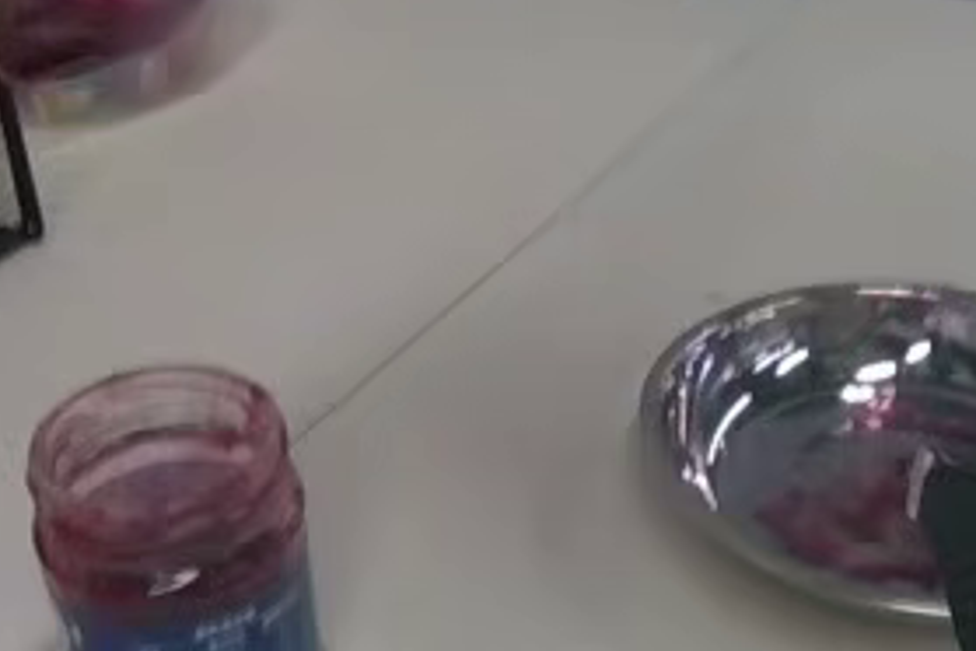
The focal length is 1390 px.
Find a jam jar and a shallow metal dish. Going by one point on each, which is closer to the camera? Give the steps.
Jam jar: at (169, 498), depth ≈ 27.0 cm
Shallow metal dish: at (799, 411), depth ≈ 38.3 cm
Comparison: 27.0 < 38.3
Closer: jam jar
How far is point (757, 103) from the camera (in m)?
0.57
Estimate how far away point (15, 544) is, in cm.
38.2
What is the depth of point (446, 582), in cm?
35.4
